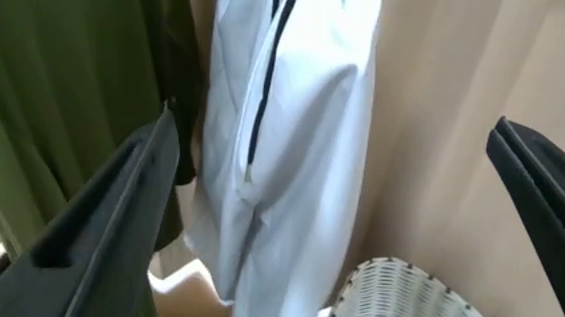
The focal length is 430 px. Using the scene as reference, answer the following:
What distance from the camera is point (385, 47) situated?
0.66m

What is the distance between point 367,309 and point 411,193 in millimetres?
247

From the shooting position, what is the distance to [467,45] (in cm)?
65.4

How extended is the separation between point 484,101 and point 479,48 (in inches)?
4.19

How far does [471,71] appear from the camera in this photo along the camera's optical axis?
68.2 cm

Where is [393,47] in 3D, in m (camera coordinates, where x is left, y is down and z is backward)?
(-0.174, -0.173, -0.665)

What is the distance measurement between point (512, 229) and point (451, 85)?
423 mm

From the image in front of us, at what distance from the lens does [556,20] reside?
0.61 m

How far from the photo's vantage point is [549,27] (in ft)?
2.04

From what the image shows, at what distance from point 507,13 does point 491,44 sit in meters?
0.05

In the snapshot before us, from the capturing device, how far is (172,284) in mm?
1087

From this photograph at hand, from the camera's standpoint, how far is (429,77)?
2.285 ft

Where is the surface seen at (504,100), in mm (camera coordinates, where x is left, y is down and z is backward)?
(-376, -98, -714)

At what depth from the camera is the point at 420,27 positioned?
639 mm

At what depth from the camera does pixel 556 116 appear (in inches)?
28.58

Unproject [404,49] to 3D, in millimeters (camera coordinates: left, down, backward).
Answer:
(-190, -169, -665)
